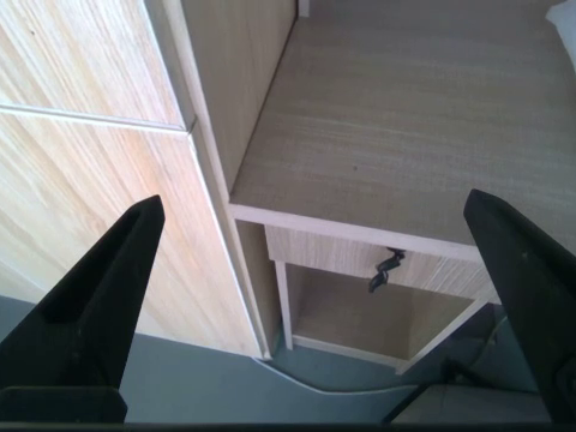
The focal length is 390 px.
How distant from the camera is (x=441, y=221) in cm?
37.7

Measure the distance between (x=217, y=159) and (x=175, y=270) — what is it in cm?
25.4

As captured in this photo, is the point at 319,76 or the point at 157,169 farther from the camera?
the point at 319,76

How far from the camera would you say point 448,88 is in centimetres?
47.9

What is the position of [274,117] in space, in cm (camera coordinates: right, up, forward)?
(-1.6, 11.2, 44.8)

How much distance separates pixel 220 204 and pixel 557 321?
1.066ft

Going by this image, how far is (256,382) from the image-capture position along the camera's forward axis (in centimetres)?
97.3

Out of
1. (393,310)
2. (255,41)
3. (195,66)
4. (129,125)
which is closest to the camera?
(195,66)

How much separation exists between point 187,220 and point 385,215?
19.9cm

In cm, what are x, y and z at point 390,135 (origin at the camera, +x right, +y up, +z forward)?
(11.3, 8.9, 43.7)

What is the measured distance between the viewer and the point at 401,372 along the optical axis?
949mm

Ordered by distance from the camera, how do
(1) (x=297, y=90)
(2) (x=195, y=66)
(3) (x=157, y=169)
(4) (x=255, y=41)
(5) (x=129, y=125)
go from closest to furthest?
(2) (x=195, y=66), (5) (x=129, y=125), (3) (x=157, y=169), (4) (x=255, y=41), (1) (x=297, y=90)

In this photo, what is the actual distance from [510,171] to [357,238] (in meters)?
0.178

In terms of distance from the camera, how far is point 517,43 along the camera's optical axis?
1.724 ft

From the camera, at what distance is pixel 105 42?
0.777 ft

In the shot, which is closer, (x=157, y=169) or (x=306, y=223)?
(x=157, y=169)

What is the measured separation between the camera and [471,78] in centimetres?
48.9

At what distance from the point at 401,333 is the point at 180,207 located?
2.293 feet

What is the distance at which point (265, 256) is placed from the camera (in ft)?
1.962

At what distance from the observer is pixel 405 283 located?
1.610 feet

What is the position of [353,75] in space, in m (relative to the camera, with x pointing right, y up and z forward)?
(0.080, 0.174, 0.489)

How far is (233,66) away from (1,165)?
0.254 m

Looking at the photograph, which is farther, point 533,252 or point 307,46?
point 307,46
